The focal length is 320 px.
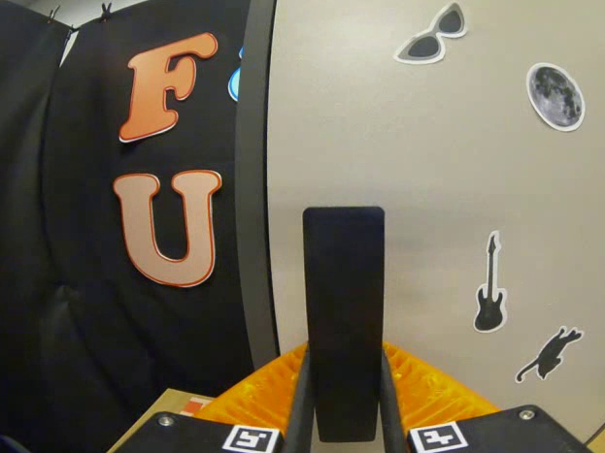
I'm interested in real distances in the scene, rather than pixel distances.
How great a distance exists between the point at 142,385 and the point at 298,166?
100.9 cm

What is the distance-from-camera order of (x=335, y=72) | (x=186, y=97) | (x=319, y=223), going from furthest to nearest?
(x=186, y=97)
(x=335, y=72)
(x=319, y=223)

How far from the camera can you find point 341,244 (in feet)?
0.388

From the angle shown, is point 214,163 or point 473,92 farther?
point 214,163

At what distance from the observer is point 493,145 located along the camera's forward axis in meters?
0.136

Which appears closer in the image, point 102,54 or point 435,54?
point 435,54

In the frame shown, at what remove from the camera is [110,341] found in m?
0.763

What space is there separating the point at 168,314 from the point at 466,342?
76.4cm

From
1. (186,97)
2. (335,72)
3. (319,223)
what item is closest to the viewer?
(319,223)

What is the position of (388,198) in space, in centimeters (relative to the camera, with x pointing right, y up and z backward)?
(4.1, 1.5, -14.9)

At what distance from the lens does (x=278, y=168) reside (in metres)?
0.155

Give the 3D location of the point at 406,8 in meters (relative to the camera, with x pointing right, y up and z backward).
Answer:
(0.054, 0.142, -0.131)

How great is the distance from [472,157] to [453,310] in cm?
9.3

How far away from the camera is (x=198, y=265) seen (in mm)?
712

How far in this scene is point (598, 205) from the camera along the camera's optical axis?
0.417 feet

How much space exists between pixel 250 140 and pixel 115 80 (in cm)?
82.6

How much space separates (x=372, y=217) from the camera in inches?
4.56

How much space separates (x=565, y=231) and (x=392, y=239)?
10.4 cm

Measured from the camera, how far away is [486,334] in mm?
149

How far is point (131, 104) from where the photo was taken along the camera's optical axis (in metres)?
0.680

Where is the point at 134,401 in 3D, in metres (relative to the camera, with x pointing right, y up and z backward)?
(-0.572, -0.651, -0.777)

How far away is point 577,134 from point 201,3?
0.921 meters

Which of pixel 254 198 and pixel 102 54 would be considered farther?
pixel 102 54
